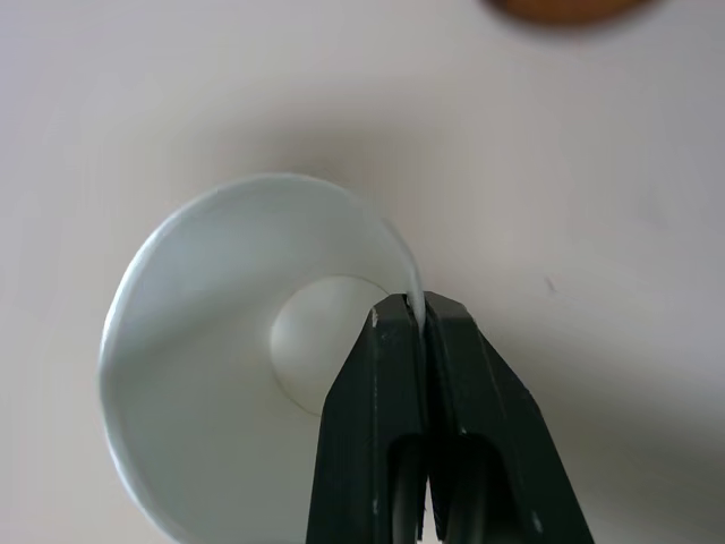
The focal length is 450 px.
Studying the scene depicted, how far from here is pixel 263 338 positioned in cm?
14.3

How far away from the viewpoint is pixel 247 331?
0.440 feet

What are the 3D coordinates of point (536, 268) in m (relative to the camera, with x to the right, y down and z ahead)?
(0.074, -0.003, 0.191)

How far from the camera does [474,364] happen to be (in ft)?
0.22

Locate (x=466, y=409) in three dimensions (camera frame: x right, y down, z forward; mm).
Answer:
(14, 19, 61)

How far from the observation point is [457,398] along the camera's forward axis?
0.06m

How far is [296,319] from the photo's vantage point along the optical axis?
14.6 centimetres

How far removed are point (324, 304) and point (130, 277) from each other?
6.7 centimetres

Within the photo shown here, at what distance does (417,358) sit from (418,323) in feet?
0.04

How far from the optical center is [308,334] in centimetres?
14.7

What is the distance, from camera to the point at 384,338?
0.07 meters

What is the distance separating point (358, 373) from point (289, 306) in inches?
3.22

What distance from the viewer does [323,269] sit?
0.454ft

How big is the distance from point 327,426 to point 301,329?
0.281 ft

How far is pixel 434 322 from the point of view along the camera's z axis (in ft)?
0.25

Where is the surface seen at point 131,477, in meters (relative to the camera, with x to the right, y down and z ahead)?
(-0.041, 0.036, 0.078)
